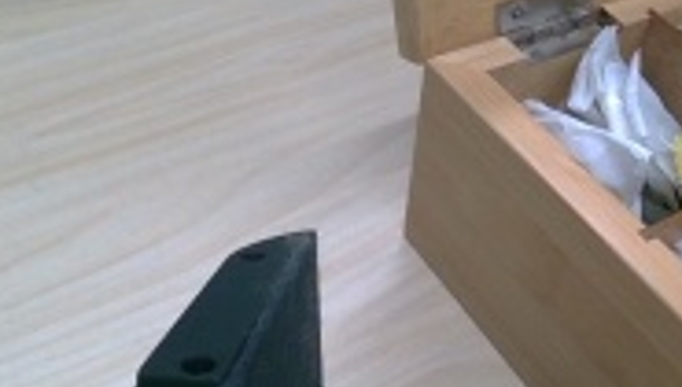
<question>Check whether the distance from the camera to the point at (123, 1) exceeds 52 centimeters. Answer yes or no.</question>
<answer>no</answer>
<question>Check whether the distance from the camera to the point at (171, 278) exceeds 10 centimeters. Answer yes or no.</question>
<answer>yes</answer>
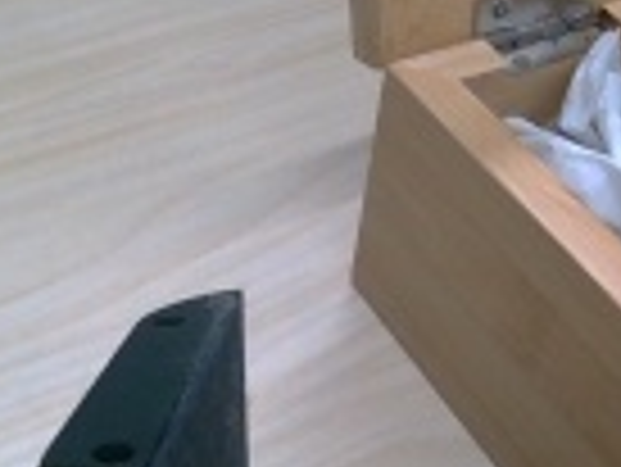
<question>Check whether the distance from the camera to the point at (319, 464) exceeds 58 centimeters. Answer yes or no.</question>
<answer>no</answer>
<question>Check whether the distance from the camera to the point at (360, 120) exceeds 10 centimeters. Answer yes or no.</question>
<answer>yes</answer>
